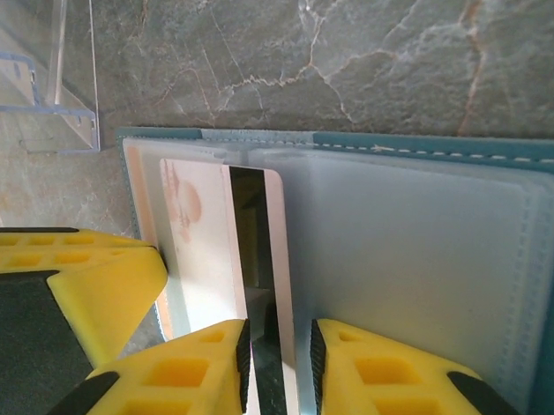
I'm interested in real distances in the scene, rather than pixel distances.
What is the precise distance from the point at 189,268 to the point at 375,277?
0.08 meters

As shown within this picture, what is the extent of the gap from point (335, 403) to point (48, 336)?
0.269 feet

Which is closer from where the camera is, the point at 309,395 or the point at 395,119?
the point at 395,119

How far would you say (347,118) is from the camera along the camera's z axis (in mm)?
74

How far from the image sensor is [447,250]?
0.209ft

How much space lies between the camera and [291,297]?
0.09m

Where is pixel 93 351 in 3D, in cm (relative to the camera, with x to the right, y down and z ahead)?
(-5.5, 4.3, 10.4)

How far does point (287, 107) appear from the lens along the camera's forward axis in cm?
8.4

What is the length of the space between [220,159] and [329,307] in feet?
0.17

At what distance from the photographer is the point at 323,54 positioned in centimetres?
7.3

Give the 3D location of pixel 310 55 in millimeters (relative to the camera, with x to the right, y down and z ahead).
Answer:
(7, -33, 75)

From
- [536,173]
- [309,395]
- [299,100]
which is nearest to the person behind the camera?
[536,173]

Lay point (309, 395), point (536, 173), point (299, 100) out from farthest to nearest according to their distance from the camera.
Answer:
point (309, 395) > point (299, 100) > point (536, 173)

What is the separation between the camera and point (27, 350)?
95 millimetres

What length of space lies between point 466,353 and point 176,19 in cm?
11.4

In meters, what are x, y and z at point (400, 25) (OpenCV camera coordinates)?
(0.022, -0.033, 0.061)

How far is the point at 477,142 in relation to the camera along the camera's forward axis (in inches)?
2.27

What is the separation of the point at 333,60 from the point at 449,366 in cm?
6.5

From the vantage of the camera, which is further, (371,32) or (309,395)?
(309,395)

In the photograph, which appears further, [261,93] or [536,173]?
[261,93]

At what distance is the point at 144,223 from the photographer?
145mm

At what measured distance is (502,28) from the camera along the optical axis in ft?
0.17

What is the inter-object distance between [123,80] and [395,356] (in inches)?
5.30
